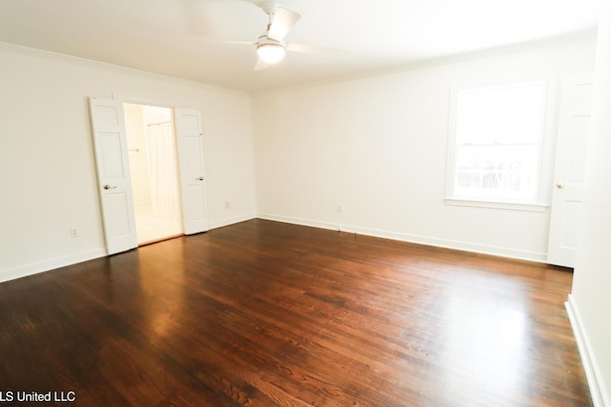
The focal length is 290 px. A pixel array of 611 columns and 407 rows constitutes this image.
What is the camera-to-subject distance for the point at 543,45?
326cm

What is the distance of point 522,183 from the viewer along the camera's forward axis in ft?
12.1

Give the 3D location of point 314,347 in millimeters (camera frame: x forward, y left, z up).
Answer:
(2078, -66, -1019)

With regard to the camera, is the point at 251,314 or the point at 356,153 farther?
the point at 356,153

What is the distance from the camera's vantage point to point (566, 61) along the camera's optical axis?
3180mm

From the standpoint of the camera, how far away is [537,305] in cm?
256

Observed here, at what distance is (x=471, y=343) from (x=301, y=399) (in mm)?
1297

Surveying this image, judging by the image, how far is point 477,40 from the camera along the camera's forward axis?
10.6ft

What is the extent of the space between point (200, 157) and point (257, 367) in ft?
13.3

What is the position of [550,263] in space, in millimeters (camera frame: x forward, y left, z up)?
(3389, -2831, -699)

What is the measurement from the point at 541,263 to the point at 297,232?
11.0 ft

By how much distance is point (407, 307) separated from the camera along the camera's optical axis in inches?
102

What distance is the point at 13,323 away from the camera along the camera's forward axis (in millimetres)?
2461

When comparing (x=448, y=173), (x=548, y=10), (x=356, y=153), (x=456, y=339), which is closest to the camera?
(x=456, y=339)

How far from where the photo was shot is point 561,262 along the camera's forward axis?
331 centimetres

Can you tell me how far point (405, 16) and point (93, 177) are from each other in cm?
417

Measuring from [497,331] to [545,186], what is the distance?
83.2 inches

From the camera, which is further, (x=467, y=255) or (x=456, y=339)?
(x=467, y=255)

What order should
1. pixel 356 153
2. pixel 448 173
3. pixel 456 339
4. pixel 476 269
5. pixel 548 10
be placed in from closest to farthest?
1. pixel 456 339
2. pixel 548 10
3. pixel 476 269
4. pixel 448 173
5. pixel 356 153

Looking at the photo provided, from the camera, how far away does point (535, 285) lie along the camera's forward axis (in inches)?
115

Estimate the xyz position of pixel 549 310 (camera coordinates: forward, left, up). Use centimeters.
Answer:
(248, -206, -91)

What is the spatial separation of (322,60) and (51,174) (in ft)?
12.0

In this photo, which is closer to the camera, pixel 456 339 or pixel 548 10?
pixel 456 339
